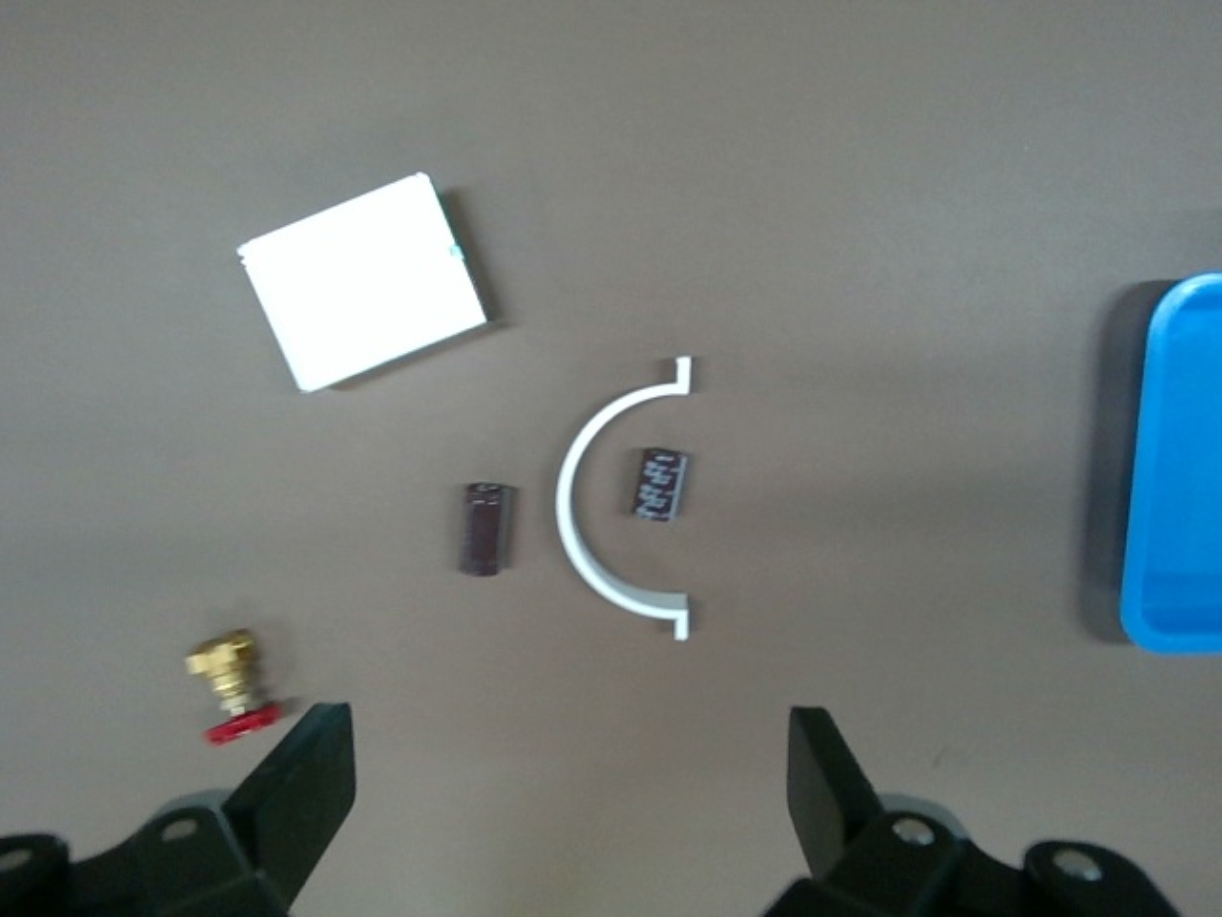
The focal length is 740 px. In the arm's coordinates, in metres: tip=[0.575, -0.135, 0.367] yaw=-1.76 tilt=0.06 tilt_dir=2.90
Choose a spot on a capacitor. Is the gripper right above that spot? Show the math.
Capacitor: at (659, 480)
Where the gripper would land: (604, 475)
Error right in the picture ≈ 0.038 m
Error up in the picture ≈ 0.000 m
Picture right, in the arm's axes = (cos(yaw), sin(yaw)) = (cos(-1.76), sin(-1.76)) = (-0.188, -0.982)
Picture up, in the arm's axes = (-sin(yaw), cos(yaw)) = (0.982, -0.188)
Move = error right × picture right + error up × picture up = 0.038 × (-0.188, -0.982) + 0.000 × (0.982, -0.188) = (-0.007, -0.037) m
Target = tip + move = (0.575, -0.135) + (-0.007, -0.037) = (0.568, -0.172) m
Distance to move = √((-0.007)² + (-0.037)²) = 0.038 m
Lined up (within 0.02 m)? 0.038 ≥ 0.02, so no
